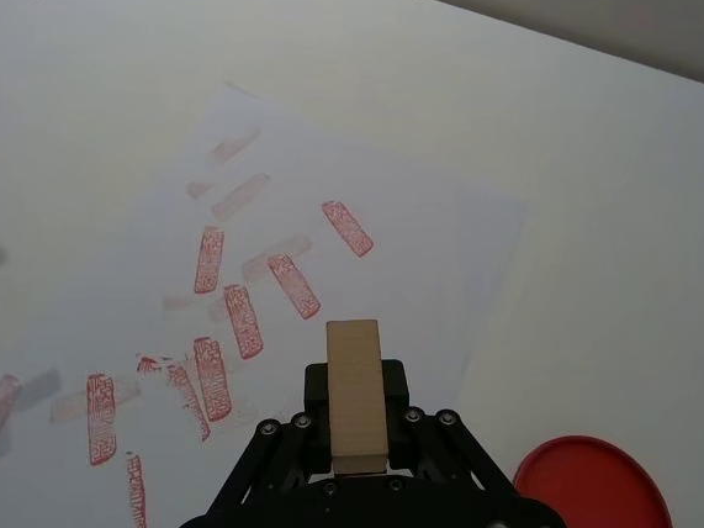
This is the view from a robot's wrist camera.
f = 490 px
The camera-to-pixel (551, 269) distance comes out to 25.6 centimetres.
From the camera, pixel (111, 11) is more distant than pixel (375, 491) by 22.1 centimetres.
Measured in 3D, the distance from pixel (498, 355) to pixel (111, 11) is 34.8 centimetres.
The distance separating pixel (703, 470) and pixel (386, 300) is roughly 15.8 centimetres.
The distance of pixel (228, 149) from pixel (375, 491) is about 22.8 centimetres.
